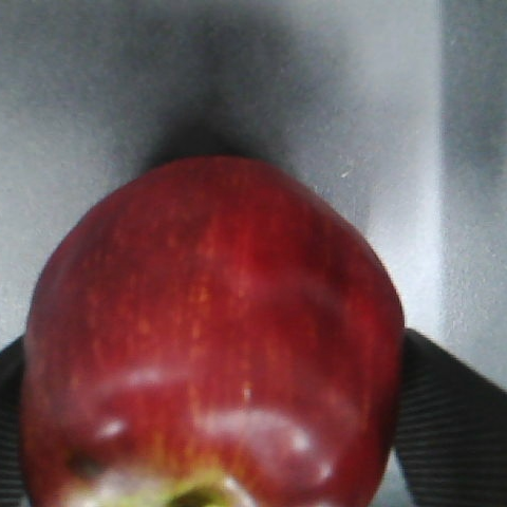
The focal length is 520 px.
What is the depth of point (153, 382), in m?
0.081
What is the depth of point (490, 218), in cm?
13.4
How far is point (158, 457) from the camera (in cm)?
7.9
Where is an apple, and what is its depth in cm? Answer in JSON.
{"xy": [216, 324], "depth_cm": 8.4}
